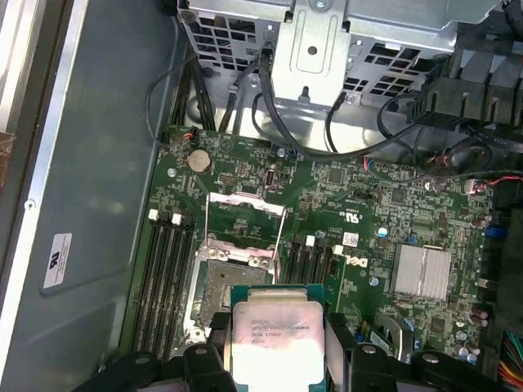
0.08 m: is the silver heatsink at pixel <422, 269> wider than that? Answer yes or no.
No.
